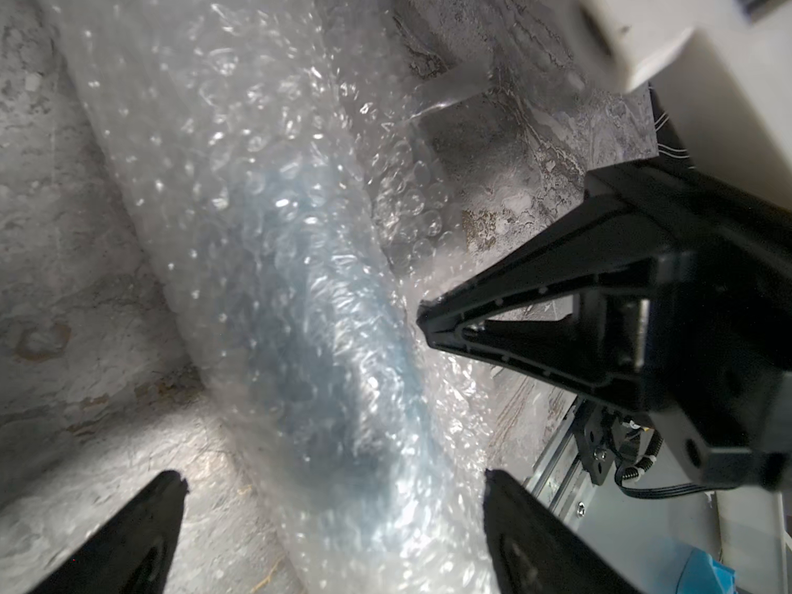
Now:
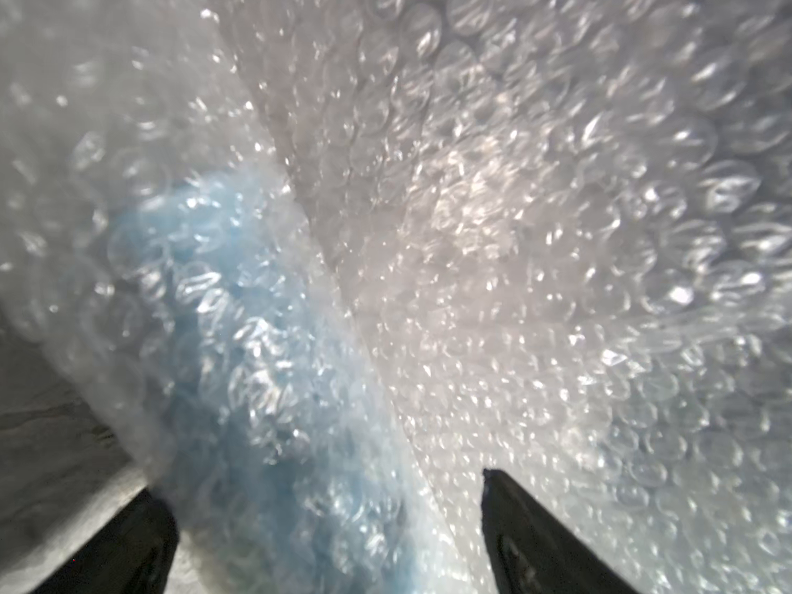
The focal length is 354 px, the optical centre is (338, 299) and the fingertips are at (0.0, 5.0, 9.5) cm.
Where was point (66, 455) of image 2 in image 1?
[44, 452]
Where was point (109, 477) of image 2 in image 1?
[86, 471]
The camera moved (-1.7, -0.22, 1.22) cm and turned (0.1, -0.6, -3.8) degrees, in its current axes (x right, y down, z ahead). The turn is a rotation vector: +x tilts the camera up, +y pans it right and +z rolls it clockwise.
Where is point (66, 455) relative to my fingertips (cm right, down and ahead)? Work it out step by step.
Same point in image 1: (44, 452)
Lens distortion: small
With the camera's turn undone = (44, 452) rotated by (-0.1, 0.6, 3.8) degrees = (41, 432)
Parallax in x = 41 - 66 = -25 px
Pixels from centre = 41 - 338 = -297 px
Depth = (focal length * move right - pixels from centre * move ahead) / parallax = (354 * (-1.7) - (-297) * 1.22) / (-25) = (-601.8 - (-362.34)) / (-25) = -239.46 / (-25) = 9.6 cm
Right of the camera ≈ -7.4 cm
Down from the camera ≈ 4.0 cm
Offset = (right, down, depth) - fingertips = (-7.4, 4.0, 9.6) - (0.0, 5.0, 9.5) = (-7.4, -1.0, 0.1) cm
Between the fingers? no
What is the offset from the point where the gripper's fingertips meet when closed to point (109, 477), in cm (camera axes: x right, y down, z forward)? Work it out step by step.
Same point in image 1: (86, 471)
Lens distortion: small
With the camera's turn undone = (86, 471) rotated by (-0.1, 0.6, 3.8) degrees = (81, 454)
Parallax in x = 81 - 109 = -28 px
Pixels from centre = 81 - 338 = -257 px
Depth = (focal length * move right - pixels from centre * move ahead) / parallax = (354 * (-1.7) - (-257) * 1.22) / (-28) = (-601.8 - (-313.54)) / (-28) = -288.26 / (-28) = 10.3 cm
Right of the camera ≈ -6.7 cm
Down from the camera ≈ 4.9 cm
Offset = (right, down, depth) - fingertips = (-6.7, 4.9, 10.3) - (0.0, 5.0, 9.5) = (-6.7, -0.1, 0.8) cm
Between the fingers? no
